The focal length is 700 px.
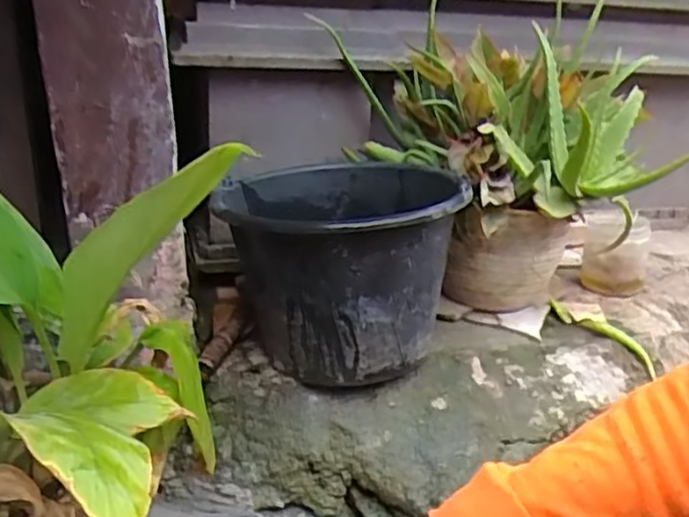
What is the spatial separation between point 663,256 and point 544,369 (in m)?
0.486

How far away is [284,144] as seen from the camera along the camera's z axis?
105.1 centimetres

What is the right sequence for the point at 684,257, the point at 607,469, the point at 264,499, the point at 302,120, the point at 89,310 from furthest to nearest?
the point at 684,257 → the point at 302,120 → the point at 264,499 → the point at 89,310 → the point at 607,469

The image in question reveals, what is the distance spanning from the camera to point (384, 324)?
74.6 centimetres

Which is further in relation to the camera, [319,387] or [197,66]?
[197,66]

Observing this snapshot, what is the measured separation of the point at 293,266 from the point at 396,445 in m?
0.229

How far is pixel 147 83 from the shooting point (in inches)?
27.99

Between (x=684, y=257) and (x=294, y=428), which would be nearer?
(x=294, y=428)

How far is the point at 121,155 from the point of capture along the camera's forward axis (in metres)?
0.723

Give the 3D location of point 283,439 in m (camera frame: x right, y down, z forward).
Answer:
(-0.067, 0.198, 0.773)

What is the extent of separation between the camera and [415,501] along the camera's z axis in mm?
729

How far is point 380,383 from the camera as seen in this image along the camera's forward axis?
0.794 m

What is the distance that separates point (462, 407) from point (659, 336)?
0.313 meters

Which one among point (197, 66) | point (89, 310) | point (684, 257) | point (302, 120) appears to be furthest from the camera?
point (684, 257)

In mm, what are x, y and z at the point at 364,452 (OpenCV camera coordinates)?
(22, 211, 765)

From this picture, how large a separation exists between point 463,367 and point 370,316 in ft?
0.545

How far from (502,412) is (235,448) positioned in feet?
0.992

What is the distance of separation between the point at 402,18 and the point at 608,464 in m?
0.844

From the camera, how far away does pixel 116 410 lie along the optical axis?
480 millimetres

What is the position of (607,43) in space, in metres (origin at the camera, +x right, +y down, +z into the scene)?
(0.434, -0.354, 1.161)

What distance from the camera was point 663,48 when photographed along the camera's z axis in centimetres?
121.7

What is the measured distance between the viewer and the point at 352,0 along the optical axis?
1.003 m

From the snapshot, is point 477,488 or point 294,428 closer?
point 477,488
